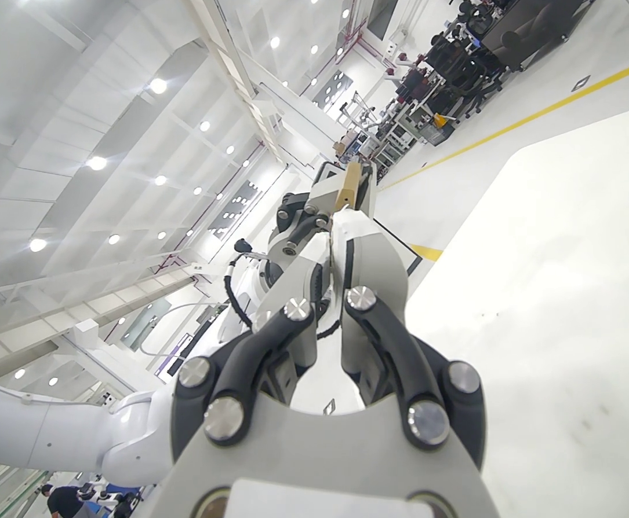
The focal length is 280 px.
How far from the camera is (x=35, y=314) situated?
3.97 meters

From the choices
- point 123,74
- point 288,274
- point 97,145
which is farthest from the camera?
point 97,145

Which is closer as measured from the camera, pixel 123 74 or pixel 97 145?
pixel 123 74

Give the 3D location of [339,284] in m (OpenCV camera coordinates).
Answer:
(0.011, 0.009, 0.111)

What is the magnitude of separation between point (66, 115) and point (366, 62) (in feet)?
18.76

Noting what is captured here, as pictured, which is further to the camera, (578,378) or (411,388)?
(578,378)

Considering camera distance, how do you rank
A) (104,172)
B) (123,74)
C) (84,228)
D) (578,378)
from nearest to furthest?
(578,378)
(123,74)
(104,172)
(84,228)

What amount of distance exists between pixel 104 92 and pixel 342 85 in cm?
480.1

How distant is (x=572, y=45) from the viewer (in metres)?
2.10

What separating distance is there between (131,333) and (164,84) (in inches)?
199.47

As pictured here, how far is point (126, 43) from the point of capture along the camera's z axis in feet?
8.24

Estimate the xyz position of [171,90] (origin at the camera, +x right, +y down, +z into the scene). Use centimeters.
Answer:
(-194.9, -230.3, 347.9)

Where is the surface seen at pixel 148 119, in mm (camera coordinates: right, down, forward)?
(-2245, -1895, 3500)

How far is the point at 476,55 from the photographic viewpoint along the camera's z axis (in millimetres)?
3181

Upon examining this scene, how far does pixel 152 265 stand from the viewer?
238.27 inches

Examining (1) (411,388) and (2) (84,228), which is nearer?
(1) (411,388)

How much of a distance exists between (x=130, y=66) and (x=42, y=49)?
2.879 ft

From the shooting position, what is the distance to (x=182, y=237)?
628.0 cm

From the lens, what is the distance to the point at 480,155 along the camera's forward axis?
2.46 m

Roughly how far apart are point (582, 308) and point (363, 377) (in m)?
0.29

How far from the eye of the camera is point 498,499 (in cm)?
22.7

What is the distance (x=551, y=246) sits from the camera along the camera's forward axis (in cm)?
33.0

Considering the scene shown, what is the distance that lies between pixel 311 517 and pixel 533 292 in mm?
373
